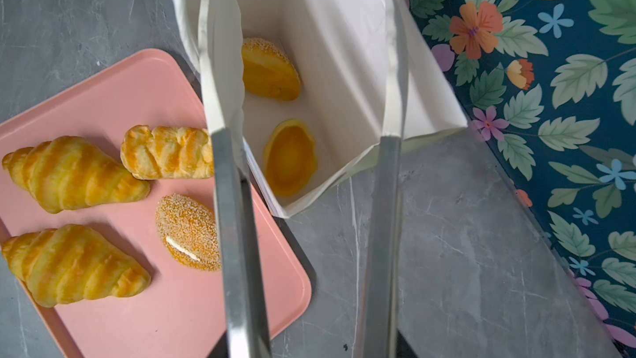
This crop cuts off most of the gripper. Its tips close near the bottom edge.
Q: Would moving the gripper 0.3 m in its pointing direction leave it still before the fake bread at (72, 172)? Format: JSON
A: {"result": false}
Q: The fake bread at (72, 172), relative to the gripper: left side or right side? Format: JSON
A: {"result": "left"}
